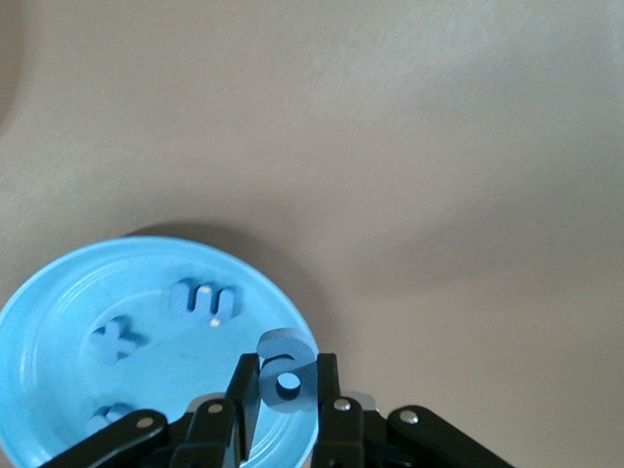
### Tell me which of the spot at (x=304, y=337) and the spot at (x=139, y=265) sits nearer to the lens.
the spot at (x=304, y=337)

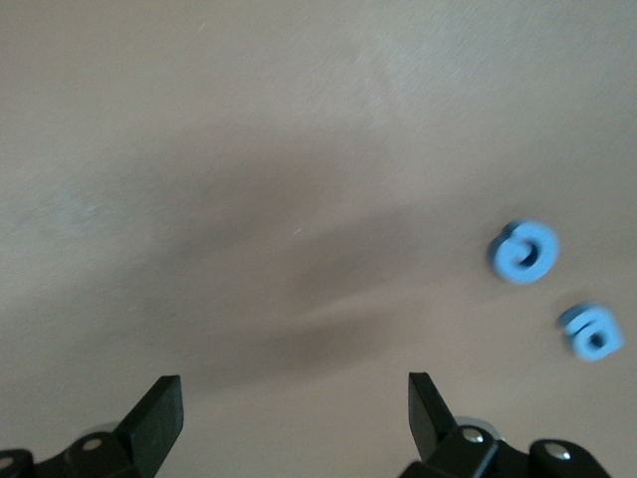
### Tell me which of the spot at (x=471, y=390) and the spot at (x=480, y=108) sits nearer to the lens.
the spot at (x=480, y=108)

